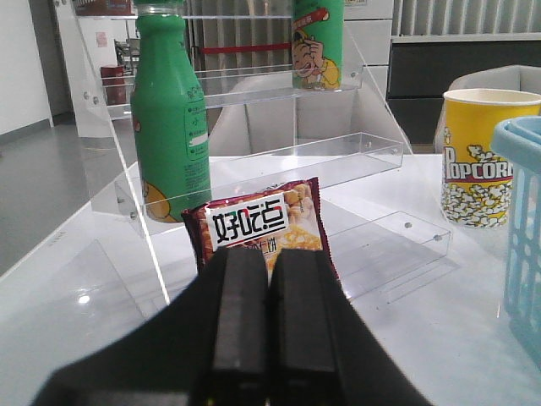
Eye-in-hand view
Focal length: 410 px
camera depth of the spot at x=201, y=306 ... 8.3 cm.
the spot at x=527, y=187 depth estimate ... 32.9 cm.
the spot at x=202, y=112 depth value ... 37.4 cm.
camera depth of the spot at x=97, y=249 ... 55.3 cm.
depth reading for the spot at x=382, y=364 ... 7.3 cm.
